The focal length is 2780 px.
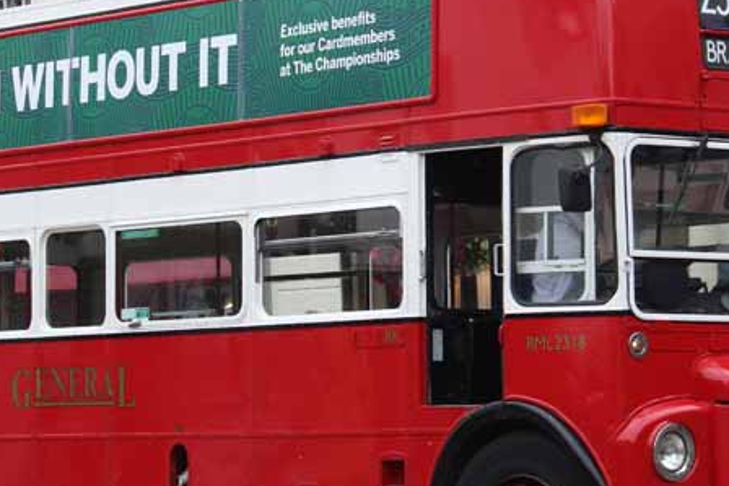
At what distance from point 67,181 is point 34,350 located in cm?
104

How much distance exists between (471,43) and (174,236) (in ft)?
8.24

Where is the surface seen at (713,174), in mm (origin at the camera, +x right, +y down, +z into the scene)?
(1718, -337, 13746)

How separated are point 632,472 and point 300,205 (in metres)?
2.69

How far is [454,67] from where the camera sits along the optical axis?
13977 mm

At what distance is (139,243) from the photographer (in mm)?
15892

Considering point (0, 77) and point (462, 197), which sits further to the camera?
point (0, 77)

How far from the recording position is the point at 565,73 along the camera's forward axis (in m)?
13.5

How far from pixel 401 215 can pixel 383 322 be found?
22.4 inches

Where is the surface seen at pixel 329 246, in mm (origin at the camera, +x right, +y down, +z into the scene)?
(-184, 17, 14648)

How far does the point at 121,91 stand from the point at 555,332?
3756mm

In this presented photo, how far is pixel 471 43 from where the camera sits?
45.6 feet

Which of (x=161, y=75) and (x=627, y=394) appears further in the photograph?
(x=161, y=75)

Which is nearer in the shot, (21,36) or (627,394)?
(627,394)

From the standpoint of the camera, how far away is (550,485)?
528 inches

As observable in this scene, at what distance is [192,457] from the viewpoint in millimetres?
15481

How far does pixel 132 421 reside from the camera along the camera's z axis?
15.9 meters

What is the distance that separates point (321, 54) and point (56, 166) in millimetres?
2402

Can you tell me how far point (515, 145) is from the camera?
13.6 m

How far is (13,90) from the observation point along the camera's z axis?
16865 mm

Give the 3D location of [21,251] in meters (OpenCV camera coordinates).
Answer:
(-2.05, 0.05, 16.67)
